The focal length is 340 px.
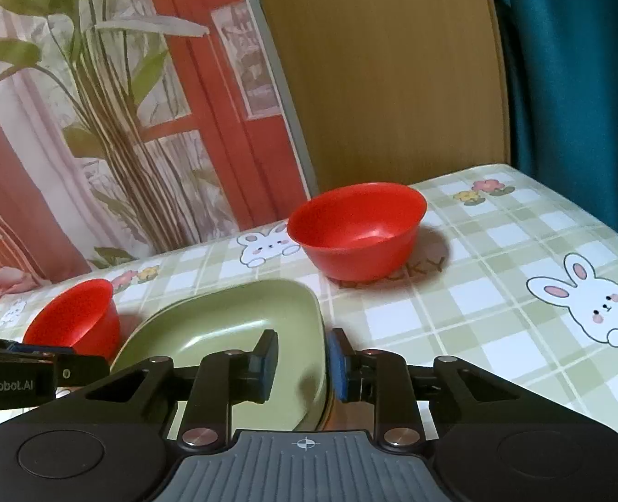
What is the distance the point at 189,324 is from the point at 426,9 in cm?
44.7

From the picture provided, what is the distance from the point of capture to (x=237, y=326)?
8.77 inches

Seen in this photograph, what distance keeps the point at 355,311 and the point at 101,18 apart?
44.6cm

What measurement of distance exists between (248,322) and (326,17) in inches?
14.89

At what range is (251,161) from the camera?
429 mm

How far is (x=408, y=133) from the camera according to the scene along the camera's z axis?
44.6 cm

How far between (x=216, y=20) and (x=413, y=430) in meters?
0.430

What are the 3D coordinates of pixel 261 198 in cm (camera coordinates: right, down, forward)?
(-6.5, -7.1, 46.1)

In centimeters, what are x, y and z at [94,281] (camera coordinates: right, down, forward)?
(-22.3, 3.1, 30.7)

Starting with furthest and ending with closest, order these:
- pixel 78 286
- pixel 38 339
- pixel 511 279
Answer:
pixel 78 286 > pixel 38 339 > pixel 511 279

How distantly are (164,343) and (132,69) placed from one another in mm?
341

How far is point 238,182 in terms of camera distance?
0.446 meters

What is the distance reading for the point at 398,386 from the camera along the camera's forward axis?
76 millimetres

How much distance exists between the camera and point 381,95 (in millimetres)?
420

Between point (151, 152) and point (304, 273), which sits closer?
point (304, 273)

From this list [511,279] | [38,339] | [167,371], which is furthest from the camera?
[38,339]

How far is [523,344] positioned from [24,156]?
630mm

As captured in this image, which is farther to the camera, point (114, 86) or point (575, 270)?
point (114, 86)

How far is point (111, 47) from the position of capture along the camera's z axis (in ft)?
1.052

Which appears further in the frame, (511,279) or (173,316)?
(511,279)

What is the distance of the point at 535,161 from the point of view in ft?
1.348

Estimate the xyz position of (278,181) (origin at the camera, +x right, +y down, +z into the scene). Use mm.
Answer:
(-40, -92, 447)

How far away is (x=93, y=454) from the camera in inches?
1.69
